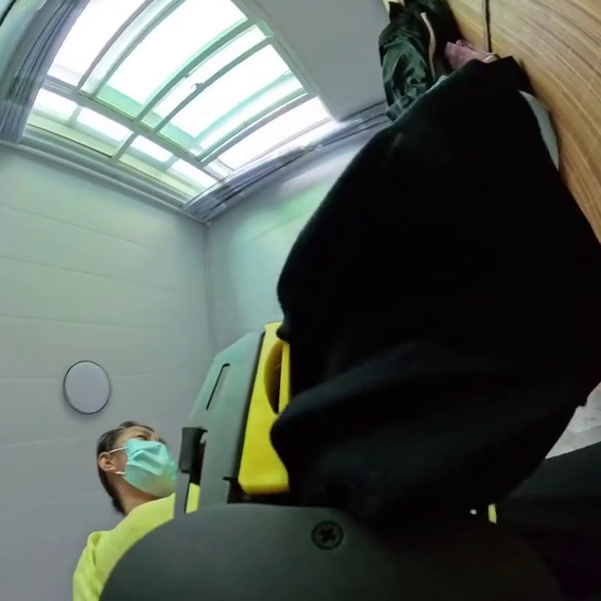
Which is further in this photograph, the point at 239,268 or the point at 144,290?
the point at 239,268

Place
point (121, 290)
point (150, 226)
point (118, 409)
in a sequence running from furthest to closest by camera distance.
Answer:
point (150, 226) → point (121, 290) → point (118, 409)

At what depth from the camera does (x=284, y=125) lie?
2.34m

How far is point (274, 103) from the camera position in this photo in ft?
6.87

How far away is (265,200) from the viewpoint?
2925mm

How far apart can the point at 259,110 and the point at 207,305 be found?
215.9cm

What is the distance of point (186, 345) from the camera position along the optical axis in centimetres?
267.4

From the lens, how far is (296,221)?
104.57 inches

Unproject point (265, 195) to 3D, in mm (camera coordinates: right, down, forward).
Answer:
(-417, -1210, 2936)

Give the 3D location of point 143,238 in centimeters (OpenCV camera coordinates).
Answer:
(-169.5, -70.2, 257.1)

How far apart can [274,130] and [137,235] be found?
5.744 ft

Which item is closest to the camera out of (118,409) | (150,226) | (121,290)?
(118,409)

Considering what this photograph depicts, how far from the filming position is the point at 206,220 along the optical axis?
3357 millimetres

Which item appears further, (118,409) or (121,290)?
(121,290)

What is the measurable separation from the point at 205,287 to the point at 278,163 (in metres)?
1.64

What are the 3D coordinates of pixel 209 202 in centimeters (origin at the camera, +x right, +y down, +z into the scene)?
(-111.2, -120.2, 303.7)

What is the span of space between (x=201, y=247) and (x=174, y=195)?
72.8cm

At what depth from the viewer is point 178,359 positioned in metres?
2.53

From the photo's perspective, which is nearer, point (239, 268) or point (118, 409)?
point (118, 409)

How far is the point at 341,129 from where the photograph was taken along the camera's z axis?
2245 mm

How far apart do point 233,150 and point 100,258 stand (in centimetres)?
168.9

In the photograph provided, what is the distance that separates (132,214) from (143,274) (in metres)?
0.70

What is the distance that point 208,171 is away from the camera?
106.37 inches
